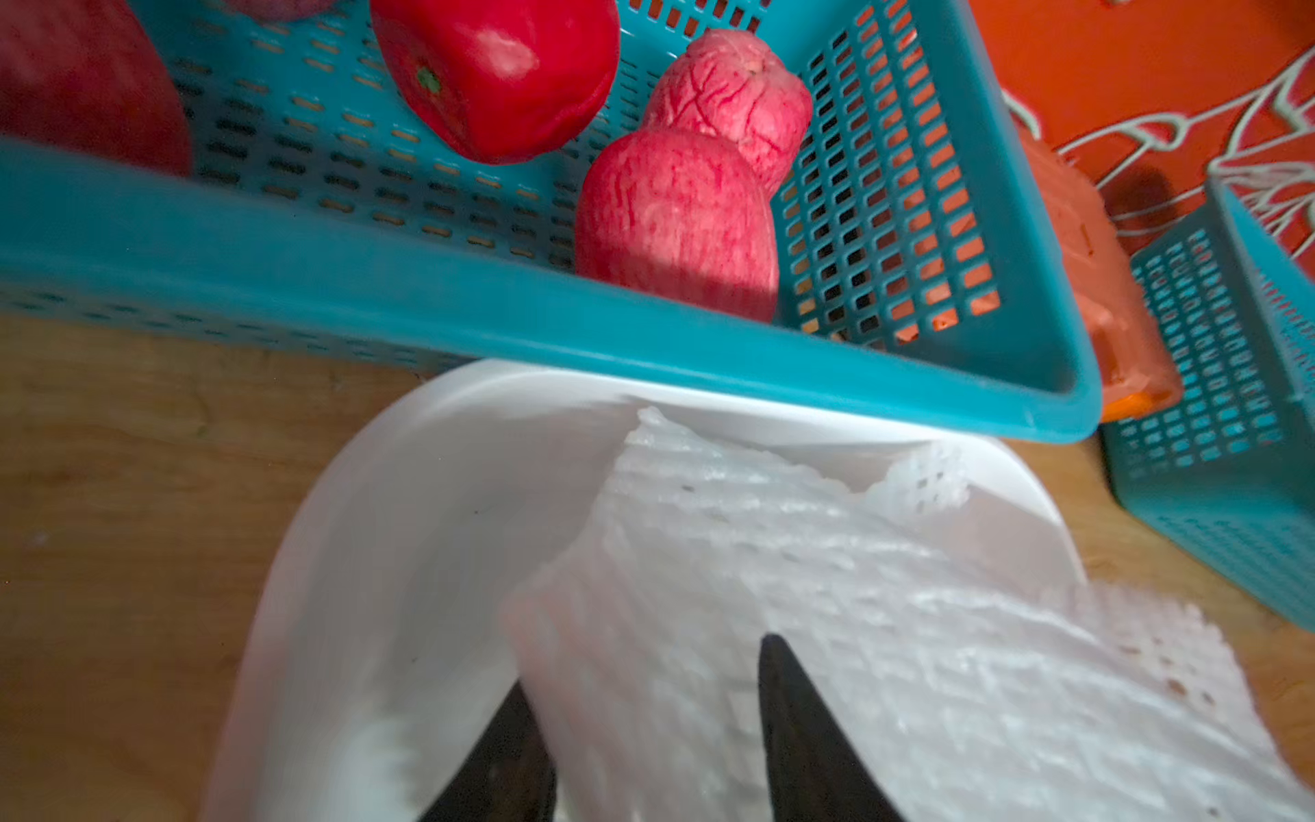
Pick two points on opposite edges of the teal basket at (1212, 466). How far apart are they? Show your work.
Actual size: about 24.9 cm
Opposite edges: (1208, 201), (1208, 564)
Size in the image = 564 - 201 = 363 px
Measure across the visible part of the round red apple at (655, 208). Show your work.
Actual size: about 6.3 cm
Opposite edges: (582, 190), (775, 238)
Size in the image = sqrt((775 - 582)^2 + (238 - 190)^2) = 199 px
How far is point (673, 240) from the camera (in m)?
0.131
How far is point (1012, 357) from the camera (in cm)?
15.0
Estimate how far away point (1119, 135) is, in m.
0.355
